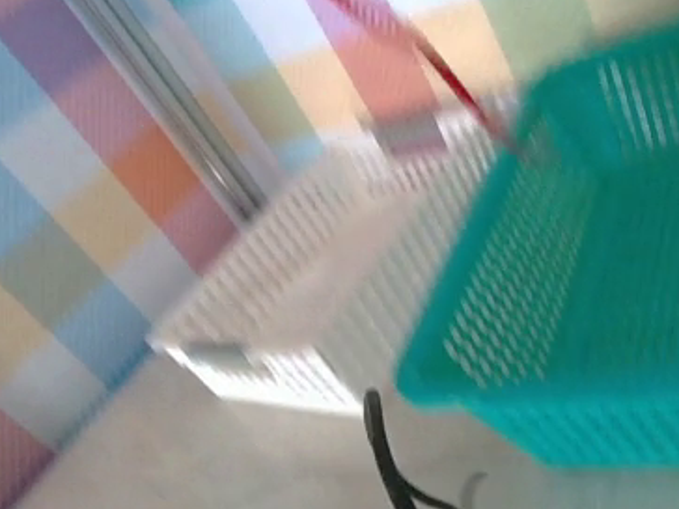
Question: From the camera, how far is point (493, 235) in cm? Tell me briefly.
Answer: Around 45.8cm.

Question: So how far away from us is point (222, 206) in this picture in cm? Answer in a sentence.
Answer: It's 97.0cm away.

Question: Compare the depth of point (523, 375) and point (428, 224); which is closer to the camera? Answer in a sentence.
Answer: Point (523, 375) is closer.

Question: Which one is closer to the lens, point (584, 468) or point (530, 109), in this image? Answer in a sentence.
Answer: Point (584, 468) sits closer.

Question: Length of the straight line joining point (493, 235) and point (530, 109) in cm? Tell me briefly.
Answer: Estimated: 13.0cm.

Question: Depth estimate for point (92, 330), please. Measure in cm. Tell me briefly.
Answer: 83.7cm from the camera.

